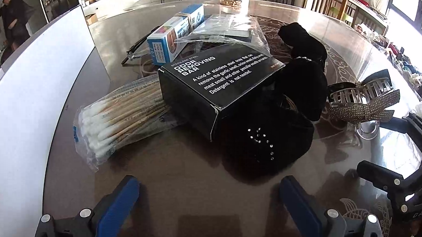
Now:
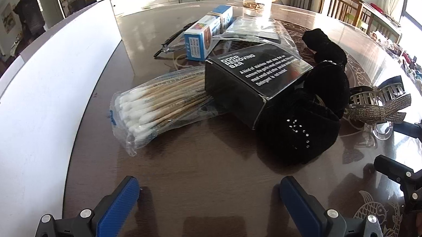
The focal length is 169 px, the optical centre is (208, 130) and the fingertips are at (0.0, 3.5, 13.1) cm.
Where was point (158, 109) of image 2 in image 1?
[116, 123]
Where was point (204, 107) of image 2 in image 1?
[162, 118]
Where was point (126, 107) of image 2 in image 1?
[87, 122]
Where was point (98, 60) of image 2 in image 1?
[70, 71]
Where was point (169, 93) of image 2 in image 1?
[127, 105]
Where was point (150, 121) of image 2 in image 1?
[108, 136]
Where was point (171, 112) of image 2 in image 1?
[129, 125]
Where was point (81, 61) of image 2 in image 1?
[52, 75]
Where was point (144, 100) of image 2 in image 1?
[103, 115]
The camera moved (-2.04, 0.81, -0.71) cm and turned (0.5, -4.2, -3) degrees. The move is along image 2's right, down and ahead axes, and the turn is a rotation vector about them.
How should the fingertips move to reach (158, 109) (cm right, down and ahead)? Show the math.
Match in image 1: (116, 123)
Lens distortion: too large to triangulate
Depth ≈ 11.9 cm
Right of the camera ≈ -3.7 cm
Down from the camera ≈ -1.5 cm
From the fingertips = (right, down, depth) − fingertips = (-3.7, -1.5, 11.9) − (0.0, 3.5, 13.1) = (-3.7, -5.0, -1.2) cm
Between the fingers? no
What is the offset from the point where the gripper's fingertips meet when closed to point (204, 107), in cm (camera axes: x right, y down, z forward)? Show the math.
Match in image 1: (162, 118)
Lens distortion: small
With the camera's turn undone = (162, 118) rotated by (-0.5, 4.2, 3) degrees = (176, 118)
Parallax in x = 176 − 204 = -28 px
Pixels from centre = 176 − 208 = -32 px
Depth = (focal length × move right − pixels from centre × move ahead) / parallax = (169 × (-2.04) − (-32) × (-0.71)) / (-28) = (-344.76 − 22.72) / (-28) = -367.48 / (-28) = 13.1 cm
Right of the camera = (x − centre x) × depth / focal length = (204 − 208) × 13.1 / 169 = -0.3 cm
Down from the camera = (y − centre y) × depth / focal length = (107 − 130) × 13.1 / 169 = -1.8 cm
From the fingertips = (right, down, depth) − fingertips = (-0.3, -1.8, 13.1) − (0.0, 3.5, 13.1) = (-0.3, -5.3, 0.0) cm
Between the fingers? no
